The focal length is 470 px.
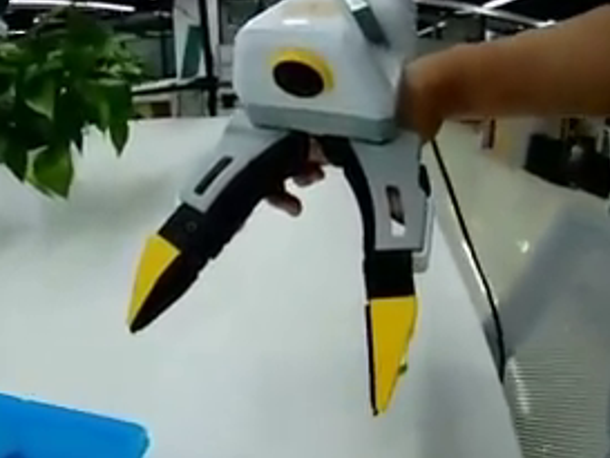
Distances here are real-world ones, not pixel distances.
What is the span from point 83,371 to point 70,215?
0.437 metres

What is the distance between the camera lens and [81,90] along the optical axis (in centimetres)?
57.7

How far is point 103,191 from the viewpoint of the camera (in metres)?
0.829

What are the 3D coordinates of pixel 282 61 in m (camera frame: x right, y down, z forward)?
(-0.007, -0.072, 0.194)

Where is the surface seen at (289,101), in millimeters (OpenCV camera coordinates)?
(-5, -60, 216)

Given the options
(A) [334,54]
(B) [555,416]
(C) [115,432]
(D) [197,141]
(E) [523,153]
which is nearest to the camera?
(A) [334,54]

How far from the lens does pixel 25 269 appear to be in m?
0.511

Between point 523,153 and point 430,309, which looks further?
point 523,153

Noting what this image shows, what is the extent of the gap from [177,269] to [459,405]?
0.238m

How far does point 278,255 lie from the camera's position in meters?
0.566

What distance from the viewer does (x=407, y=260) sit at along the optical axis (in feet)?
0.678

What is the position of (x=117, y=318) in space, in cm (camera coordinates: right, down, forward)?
(-17.7, 8.1, 41.5)

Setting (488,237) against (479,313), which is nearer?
(479,313)

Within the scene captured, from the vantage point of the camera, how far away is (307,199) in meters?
0.782

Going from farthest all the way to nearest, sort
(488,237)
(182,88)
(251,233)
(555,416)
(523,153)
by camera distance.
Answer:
(523,153)
(488,237)
(182,88)
(251,233)
(555,416)

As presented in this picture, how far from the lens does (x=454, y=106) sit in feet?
0.910

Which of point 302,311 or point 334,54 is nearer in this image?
point 334,54

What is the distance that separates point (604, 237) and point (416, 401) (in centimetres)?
21.9

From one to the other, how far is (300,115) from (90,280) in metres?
0.367

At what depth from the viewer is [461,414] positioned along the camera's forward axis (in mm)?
322

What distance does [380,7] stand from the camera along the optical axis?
19.1cm

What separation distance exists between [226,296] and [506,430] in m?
0.292

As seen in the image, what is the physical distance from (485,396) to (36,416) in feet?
1.070
